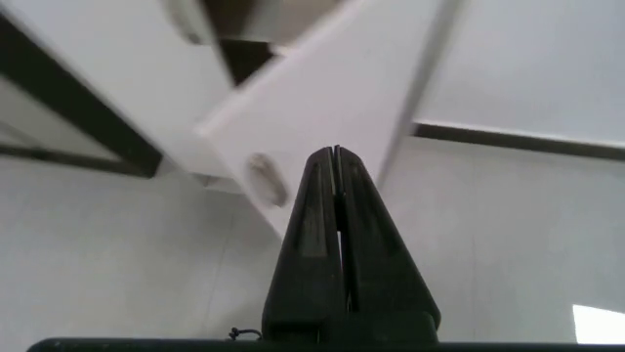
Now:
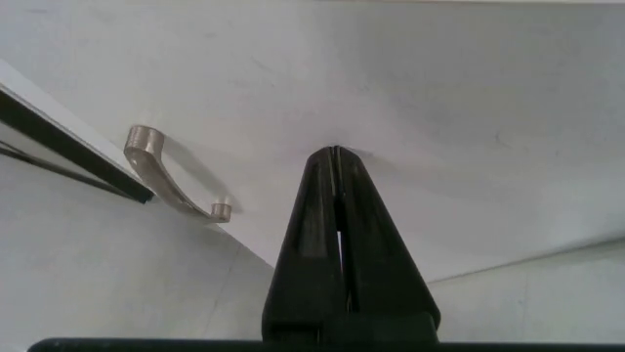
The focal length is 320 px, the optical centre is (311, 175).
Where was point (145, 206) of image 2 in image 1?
[154, 179]
